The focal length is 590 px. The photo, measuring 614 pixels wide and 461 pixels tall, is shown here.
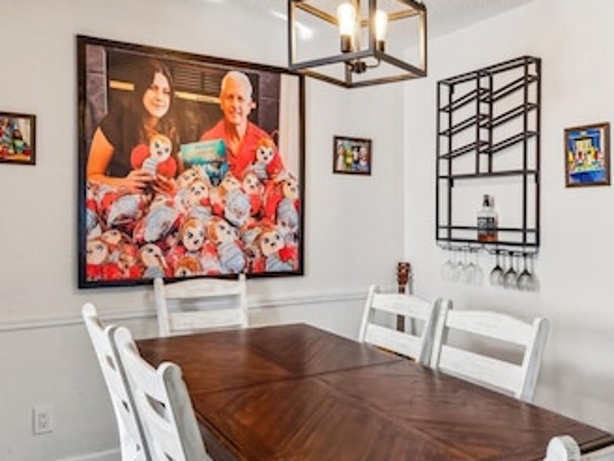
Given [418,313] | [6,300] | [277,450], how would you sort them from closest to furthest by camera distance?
[277,450], [418,313], [6,300]

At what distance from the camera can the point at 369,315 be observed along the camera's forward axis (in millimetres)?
2527

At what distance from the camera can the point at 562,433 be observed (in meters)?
1.39

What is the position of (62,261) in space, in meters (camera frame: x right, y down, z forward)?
(-1.12, 0.14, 2.82)

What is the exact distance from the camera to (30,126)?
272cm

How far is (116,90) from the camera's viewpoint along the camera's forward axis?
287cm

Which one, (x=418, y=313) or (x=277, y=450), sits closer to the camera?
(x=277, y=450)

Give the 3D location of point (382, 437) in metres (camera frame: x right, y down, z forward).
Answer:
(0.19, 0.49, 1.41)

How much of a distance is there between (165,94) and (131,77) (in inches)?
6.8

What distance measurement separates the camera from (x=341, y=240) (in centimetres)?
356

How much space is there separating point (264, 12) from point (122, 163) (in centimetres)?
110

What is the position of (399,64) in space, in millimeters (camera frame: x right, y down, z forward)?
(283, -502, 1737)

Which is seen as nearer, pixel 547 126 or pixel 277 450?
pixel 277 450

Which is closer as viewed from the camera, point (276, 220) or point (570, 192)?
point (570, 192)

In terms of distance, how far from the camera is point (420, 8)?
5.69 feet

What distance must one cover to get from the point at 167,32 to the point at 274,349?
172 cm

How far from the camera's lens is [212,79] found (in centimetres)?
310

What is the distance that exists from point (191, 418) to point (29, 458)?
1.93 m

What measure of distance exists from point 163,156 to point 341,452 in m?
2.02

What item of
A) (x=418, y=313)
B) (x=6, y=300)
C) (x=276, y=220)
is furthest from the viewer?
(x=276, y=220)

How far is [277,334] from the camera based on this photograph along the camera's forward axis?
2555mm

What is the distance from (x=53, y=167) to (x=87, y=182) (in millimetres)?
155

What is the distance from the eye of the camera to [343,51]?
1.76 meters
